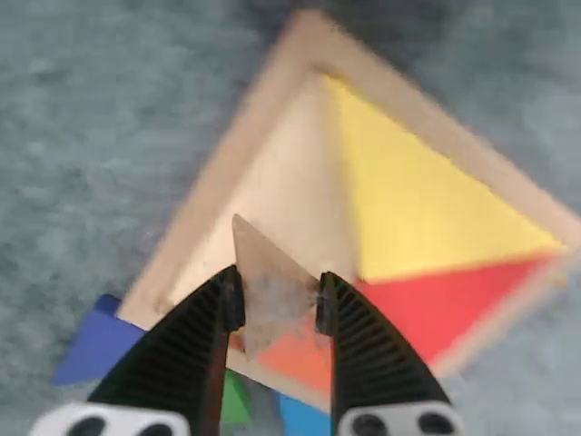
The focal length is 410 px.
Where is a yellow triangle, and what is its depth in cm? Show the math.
Pixel: (424, 217)
Edges: (362, 278), (447, 159)
Apparent size = √((447 − 362)² + (278 − 159)²) = 146 px
Actual size ≈ 4.8 cm
Depth = focal length × actual size ÷ apparent size = 410 × 4.8 ÷ 146 = 13.5 cm
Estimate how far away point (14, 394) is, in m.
0.172
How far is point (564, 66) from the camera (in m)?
0.124
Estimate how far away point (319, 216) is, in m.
0.139
